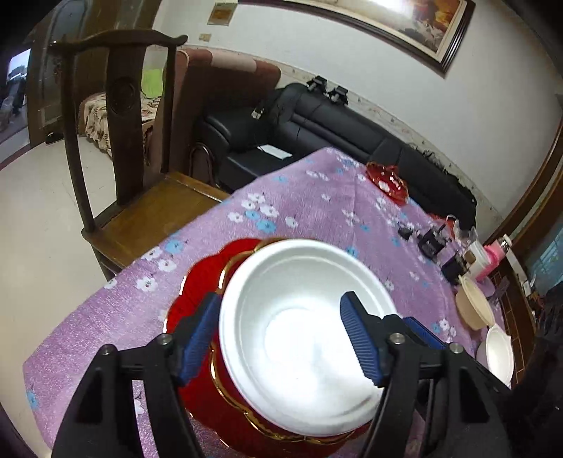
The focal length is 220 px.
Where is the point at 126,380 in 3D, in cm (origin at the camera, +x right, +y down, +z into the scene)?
(-6.3, 5.9, 5.7)

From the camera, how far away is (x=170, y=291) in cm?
17.6

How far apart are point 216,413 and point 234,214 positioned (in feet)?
0.752

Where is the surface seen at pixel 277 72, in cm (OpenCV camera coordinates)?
(-2.6, -131.6, 136.6)

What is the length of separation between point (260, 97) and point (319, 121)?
51.1cm

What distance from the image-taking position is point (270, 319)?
0.154m

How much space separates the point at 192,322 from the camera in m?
0.087

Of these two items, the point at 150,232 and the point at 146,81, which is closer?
the point at 150,232

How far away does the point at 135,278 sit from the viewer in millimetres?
170

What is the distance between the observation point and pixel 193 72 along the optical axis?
0.779 m

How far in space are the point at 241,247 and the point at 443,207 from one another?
1623 millimetres

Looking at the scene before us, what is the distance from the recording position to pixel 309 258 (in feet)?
0.517

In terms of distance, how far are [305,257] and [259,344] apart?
0.071m

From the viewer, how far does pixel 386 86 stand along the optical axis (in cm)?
118.7

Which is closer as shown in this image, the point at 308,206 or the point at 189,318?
the point at 189,318

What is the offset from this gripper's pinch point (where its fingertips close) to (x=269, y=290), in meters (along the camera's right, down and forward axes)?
(-0.008, 0.002, 0.019)

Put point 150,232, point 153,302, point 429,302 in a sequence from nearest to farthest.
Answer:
point 153,302, point 429,302, point 150,232

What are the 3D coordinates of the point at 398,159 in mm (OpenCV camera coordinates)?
(801, -532, 1246)

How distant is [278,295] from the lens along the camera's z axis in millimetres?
158

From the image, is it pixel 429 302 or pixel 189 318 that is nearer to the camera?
pixel 189 318

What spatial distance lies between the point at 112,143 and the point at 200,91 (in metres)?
0.765

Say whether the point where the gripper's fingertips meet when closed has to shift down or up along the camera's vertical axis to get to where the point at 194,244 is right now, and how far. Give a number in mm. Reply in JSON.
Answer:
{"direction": "up", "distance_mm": 27}

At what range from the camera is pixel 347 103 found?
1368mm

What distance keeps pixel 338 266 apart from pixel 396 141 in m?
1.523

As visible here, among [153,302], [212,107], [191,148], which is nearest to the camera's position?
[153,302]

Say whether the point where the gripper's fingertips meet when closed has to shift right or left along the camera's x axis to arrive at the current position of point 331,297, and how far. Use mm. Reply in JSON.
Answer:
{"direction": "right", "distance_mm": 41}

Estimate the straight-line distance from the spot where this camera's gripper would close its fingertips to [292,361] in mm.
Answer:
56
